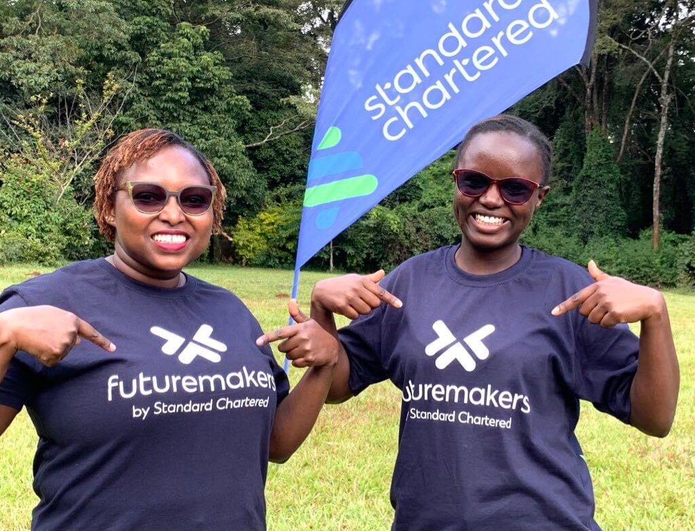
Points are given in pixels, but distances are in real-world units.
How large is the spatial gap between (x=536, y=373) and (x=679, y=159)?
26801 mm

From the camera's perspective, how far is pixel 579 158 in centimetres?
2806

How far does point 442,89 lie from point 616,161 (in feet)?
79.5

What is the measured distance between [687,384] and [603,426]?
1.86 metres

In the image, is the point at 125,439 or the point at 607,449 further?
the point at 607,449

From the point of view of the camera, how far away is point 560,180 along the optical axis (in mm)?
27719

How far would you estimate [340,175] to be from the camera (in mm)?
3936

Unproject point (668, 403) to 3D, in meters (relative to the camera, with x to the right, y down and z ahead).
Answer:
(0.78, 0.33, 1.68)

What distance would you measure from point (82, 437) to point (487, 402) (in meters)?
0.94

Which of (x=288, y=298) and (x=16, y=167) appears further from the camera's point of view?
(x=16, y=167)

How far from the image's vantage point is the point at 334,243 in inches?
998

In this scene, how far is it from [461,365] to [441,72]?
2633 millimetres

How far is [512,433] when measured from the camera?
1667 mm

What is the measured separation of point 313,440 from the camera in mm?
4441

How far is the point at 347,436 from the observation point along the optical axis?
4.52 m

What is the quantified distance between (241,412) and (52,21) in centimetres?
2231

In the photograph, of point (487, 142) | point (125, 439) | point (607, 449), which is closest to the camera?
point (125, 439)

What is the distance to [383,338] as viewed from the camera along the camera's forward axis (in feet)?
6.35

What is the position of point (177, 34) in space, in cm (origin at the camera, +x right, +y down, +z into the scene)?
(-567, -772, 2311)

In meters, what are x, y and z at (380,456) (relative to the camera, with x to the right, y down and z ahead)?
(0.20, 1.15, 4.16)

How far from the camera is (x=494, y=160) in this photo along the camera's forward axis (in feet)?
5.99

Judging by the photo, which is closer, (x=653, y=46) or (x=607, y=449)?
(x=607, y=449)

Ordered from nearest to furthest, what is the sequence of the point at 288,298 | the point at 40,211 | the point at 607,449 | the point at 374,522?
the point at 374,522, the point at 607,449, the point at 288,298, the point at 40,211
